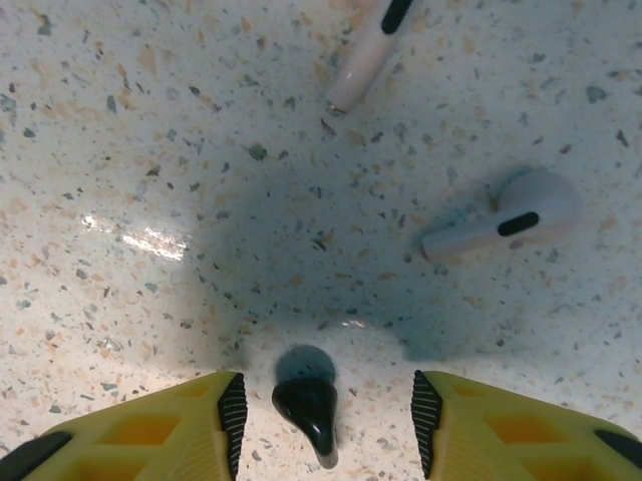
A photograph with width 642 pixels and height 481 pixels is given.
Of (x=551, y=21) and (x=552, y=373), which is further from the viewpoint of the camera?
(x=552, y=373)

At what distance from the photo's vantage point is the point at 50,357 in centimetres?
10.1

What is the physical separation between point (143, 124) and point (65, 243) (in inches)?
1.35

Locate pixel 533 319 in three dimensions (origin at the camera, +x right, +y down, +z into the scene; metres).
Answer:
(0.053, 0.019, 0.098)

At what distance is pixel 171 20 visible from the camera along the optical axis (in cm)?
7.4

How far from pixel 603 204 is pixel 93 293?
0.121 meters

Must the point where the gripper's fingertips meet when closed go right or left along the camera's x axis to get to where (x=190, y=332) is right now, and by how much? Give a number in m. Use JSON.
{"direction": "left", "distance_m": 0.035}

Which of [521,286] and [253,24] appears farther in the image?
[521,286]

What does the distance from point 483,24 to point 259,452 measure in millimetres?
120

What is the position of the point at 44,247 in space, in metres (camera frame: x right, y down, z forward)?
(-0.064, 0.001, 0.090)

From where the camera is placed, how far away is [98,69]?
0.077 m

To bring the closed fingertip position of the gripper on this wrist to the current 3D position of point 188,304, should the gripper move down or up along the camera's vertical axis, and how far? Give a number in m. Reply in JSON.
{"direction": "up", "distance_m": 0.020}

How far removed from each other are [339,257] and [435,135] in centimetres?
3.4

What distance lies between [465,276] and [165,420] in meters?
0.071

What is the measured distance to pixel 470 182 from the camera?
3.38 inches

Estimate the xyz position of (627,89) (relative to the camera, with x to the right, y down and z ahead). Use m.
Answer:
(0.062, -0.032, 0.080)

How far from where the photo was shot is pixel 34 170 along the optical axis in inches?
3.29

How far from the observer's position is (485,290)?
9.5 cm

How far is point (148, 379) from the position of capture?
103 mm

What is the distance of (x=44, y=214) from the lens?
87 millimetres

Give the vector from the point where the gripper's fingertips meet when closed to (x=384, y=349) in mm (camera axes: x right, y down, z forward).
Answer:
(15, -8, 8)

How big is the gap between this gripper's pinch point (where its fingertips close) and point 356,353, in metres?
0.013

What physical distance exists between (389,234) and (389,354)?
0.033 m

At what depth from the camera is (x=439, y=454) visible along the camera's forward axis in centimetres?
7.4

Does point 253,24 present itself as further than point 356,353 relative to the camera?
No
